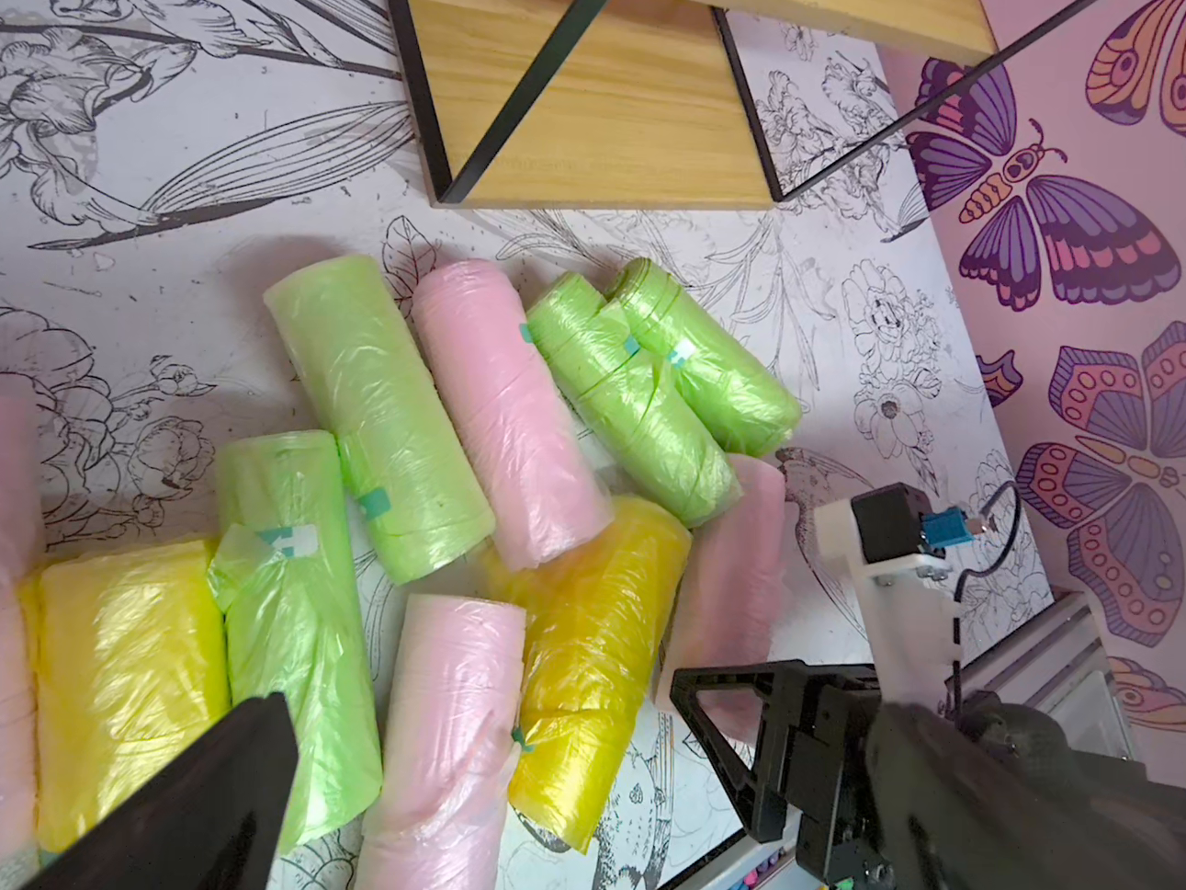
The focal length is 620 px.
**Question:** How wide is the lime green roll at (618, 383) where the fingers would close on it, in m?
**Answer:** 0.051

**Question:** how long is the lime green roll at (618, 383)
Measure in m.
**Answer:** 0.144

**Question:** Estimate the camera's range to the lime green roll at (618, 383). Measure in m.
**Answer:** 0.323

